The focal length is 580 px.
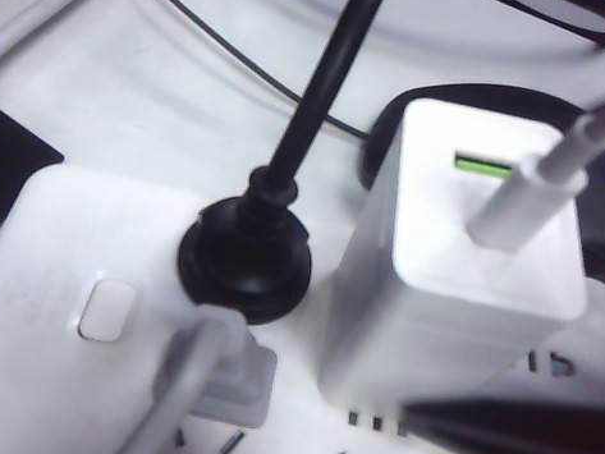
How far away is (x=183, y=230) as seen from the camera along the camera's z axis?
16.4 cm

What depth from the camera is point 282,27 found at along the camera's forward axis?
0.878ft

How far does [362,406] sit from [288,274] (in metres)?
0.037

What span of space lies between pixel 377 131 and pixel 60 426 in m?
0.152

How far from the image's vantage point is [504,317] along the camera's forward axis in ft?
0.312

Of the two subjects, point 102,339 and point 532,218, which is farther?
point 102,339

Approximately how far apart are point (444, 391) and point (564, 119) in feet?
0.449

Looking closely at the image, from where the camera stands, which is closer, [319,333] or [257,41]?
[319,333]

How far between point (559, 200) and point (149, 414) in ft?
0.230

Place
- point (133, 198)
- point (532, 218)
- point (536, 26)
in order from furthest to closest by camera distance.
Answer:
point (536, 26) → point (133, 198) → point (532, 218)

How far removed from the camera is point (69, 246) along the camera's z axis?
0.156 metres

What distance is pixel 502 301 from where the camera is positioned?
3.64 inches

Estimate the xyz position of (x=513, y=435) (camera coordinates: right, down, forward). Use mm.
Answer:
(37, 37, 104)

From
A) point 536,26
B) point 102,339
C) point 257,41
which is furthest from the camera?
point 536,26

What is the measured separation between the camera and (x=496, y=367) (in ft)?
0.365

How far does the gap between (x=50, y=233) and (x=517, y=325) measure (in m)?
0.121

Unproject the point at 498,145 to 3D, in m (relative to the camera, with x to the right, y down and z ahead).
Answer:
(0.036, -0.015, 0.109)

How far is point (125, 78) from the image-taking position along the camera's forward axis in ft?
0.766

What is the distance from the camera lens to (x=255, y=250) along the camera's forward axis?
0.467 feet

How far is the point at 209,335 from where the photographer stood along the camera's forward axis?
0.331 ft

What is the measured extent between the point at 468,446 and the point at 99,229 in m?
0.109

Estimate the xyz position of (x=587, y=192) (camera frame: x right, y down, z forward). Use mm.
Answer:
(69, -8, 146)

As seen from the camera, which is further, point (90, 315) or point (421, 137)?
point (90, 315)
